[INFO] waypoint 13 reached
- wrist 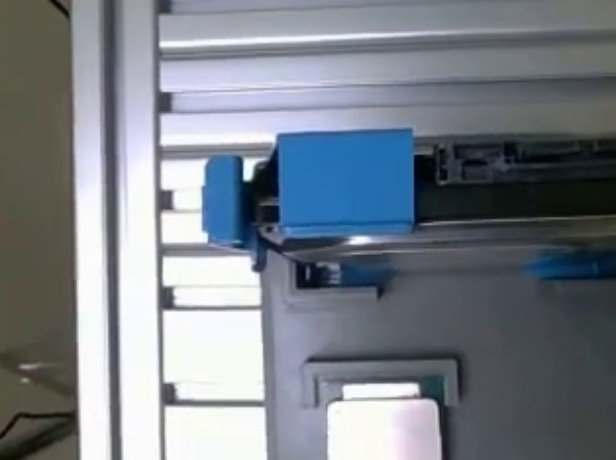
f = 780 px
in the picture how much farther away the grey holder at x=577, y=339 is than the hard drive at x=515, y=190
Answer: Something like 13.9 cm.
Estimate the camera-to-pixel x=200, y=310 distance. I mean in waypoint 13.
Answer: Roughly 31.5 cm from the viewpoint.
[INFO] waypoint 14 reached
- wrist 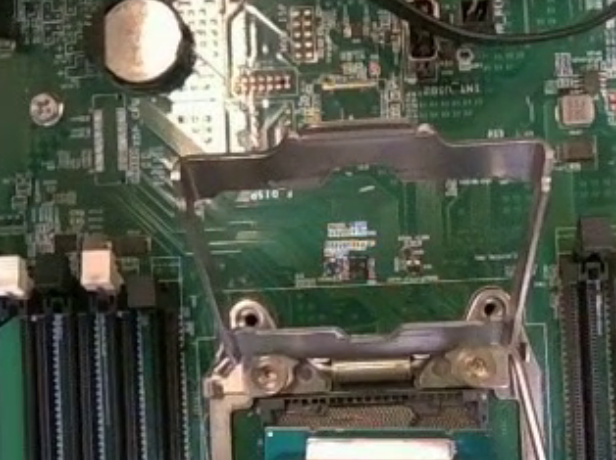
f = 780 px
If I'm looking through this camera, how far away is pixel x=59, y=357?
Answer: Around 17.9 cm.
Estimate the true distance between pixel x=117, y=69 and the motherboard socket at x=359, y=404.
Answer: About 9.5 cm apart.
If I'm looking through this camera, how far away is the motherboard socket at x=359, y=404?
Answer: I'd estimate 17.2 cm.
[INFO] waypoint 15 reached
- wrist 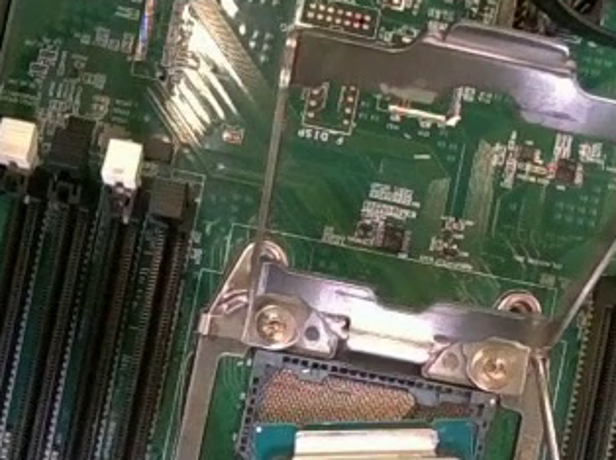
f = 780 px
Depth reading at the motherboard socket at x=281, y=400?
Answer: It's 15.9 cm away.
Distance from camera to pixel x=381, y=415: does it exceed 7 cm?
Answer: yes
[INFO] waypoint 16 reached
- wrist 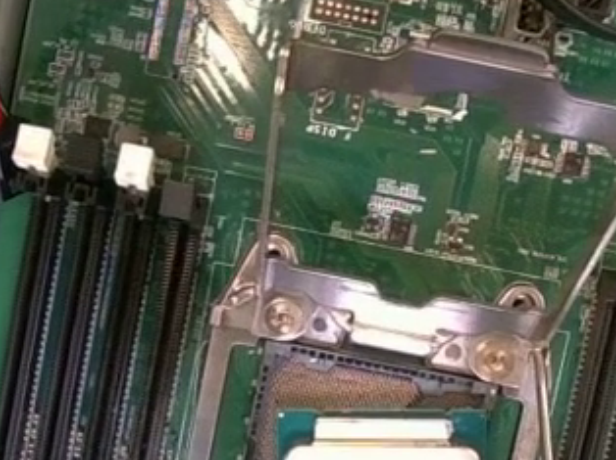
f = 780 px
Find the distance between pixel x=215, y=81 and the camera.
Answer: I'd say 17.1 cm.
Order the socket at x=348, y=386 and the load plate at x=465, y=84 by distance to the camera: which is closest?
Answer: The load plate is closest.
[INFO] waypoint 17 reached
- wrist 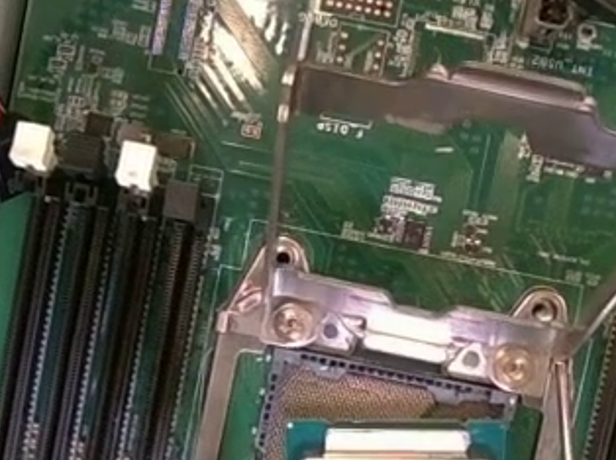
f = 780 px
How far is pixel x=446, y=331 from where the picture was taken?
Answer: Maybe 15.7 cm.
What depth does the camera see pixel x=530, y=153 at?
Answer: Somewhere near 16.1 cm.
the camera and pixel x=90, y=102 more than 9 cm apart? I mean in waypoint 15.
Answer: yes
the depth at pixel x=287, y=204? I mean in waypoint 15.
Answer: It's about 16.5 cm away.
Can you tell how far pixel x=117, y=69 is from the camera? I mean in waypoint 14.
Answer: 18.2 cm, roughly.
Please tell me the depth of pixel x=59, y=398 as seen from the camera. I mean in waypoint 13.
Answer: Close to 118.8 cm.
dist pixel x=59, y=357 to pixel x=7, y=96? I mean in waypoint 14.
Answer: Just about 6.4 cm.
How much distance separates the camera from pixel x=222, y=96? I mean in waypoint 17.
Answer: It's roughly 16.3 cm from the lens.
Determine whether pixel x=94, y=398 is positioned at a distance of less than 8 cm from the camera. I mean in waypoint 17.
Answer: no
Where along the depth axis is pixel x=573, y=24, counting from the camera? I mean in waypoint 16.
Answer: About 15.3 cm.
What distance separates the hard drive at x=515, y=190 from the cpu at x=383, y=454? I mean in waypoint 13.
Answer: ~16.0 cm
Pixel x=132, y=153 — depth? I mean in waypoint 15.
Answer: Looks like 14.6 cm.
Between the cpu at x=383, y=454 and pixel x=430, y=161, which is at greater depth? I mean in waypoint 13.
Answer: The cpu at x=383, y=454 is further away.
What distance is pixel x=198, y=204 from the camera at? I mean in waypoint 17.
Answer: That's 14.5 cm.
